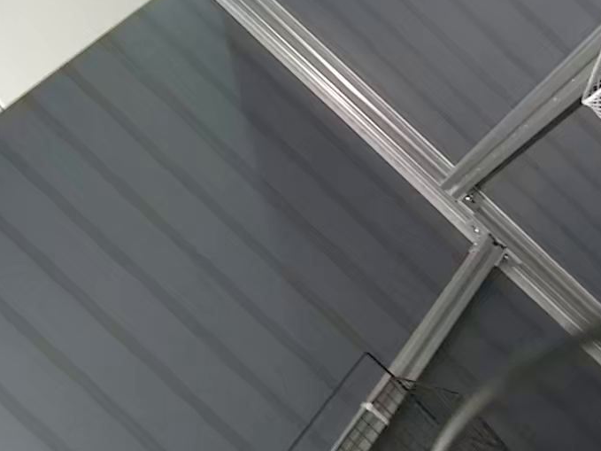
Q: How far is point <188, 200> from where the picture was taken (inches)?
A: 31.1
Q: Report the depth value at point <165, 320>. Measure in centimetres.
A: 75.2
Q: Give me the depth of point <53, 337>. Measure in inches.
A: 29.0
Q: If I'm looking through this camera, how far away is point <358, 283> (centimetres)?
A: 78.7
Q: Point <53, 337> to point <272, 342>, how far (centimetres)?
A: 23.4
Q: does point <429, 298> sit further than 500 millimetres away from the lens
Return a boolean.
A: True
